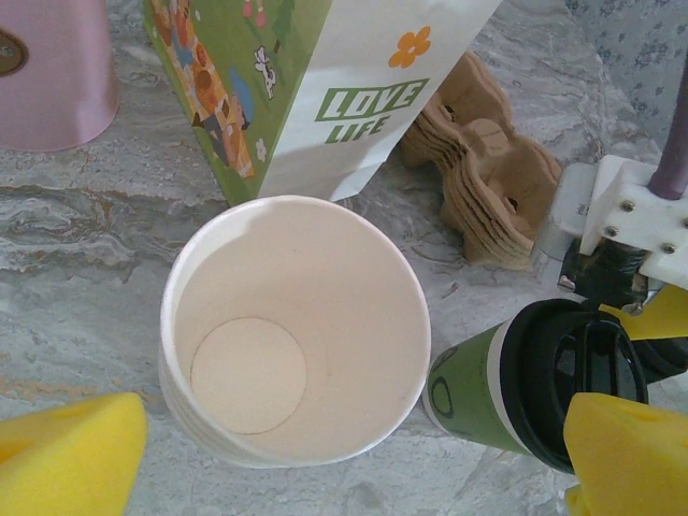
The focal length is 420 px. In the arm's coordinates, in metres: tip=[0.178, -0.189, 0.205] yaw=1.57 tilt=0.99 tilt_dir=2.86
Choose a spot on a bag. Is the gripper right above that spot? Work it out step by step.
Bag: at (302, 91)
Where the gripper would land: (232, 456)
Offset right in the picture ≈ -0.007 m (as if seen from straight overhead; perspective puts the point's pixel right of the landing spot)
Offset up in the picture ≈ 0.154 m
Picture right, in the arm's axes = (cos(yaw), sin(yaw)) = (cos(1.57), sin(1.57)) = (0.001, 1.000)
Picture up, in the arm's axes = (-sin(yaw), cos(yaw)) = (-1.000, 0.001)
Move = offset right · picture right + offset up · picture up = -0.007 · (0.001, 1.000) + 0.154 · (-1.000, 0.001) = (-0.154, -0.007) m
Goal = tip + move = (0.178, -0.189) + (-0.154, -0.007) = (0.024, -0.196) m
Distance to move = √((-0.154)² + (-0.007)²) = 0.154 m
Lined up (within 0.02 m)? 0.154 ≥ 0.02, so no
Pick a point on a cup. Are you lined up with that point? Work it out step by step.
Cup: at (295, 321)
Where the gripper would land: (232, 456)
Offset right in the picture ≈ 0.016 m
Offset up in the picture ≈ 0.065 m
Picture right, in the arm's axes = (cos(yaw), sin(yaw)) = (cos(1.57), sin(1.57)) = (0.001, 1.000)
Picture up, in the arm's axes = (-sin(yaw), cos(yaw)) = (-1.000, 0.001)
Move = offset right · picture right + offset up · picture up = 0.016 · (0.001, 1.000) + 0.065 · (-1.000, 0.001) = (-0.065, 0.016) m
Goal = tip + move = (0.178, -0.189) + (-0.065, 0.016) = (0.113, -0.173) m
Distance to move = √((-0.065)² + 0.016²) = 0.067 m
Lined up (within 0.02 m)? 0.067 ≥ 0.02, so no
